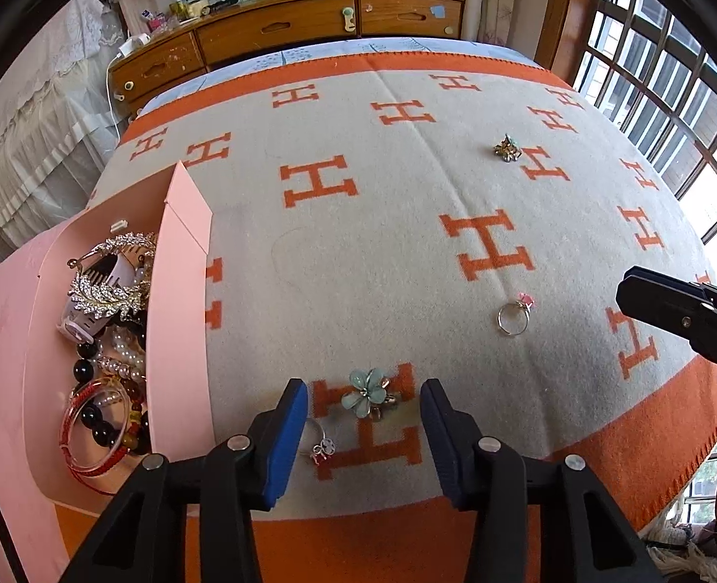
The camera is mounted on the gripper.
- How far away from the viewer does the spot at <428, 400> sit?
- Maybe 102 millimeters.
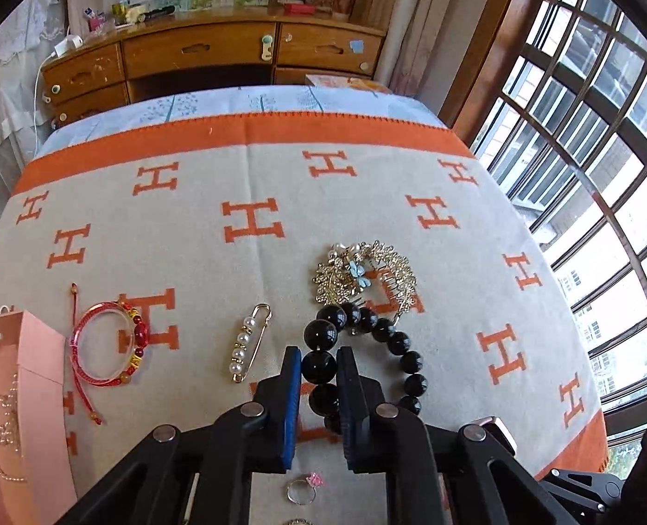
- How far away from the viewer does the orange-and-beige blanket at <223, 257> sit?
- Maybe 199 millimeters.
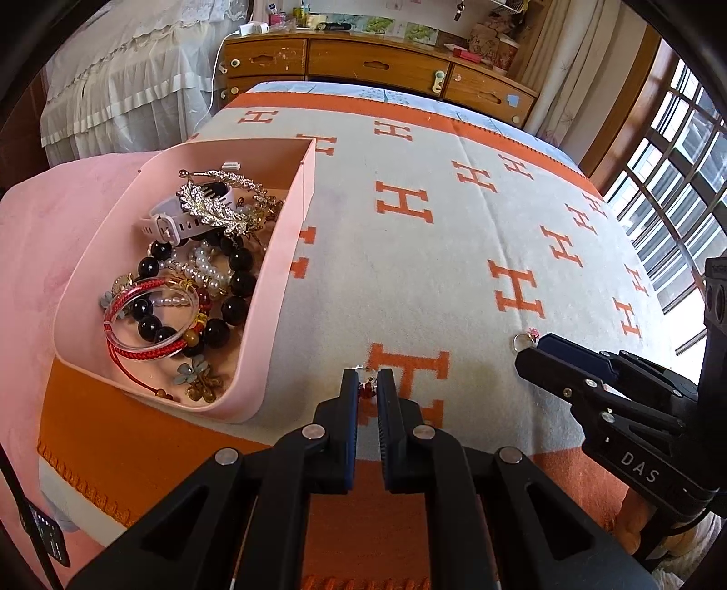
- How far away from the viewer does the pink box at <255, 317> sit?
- Maybe 104 millimeters.
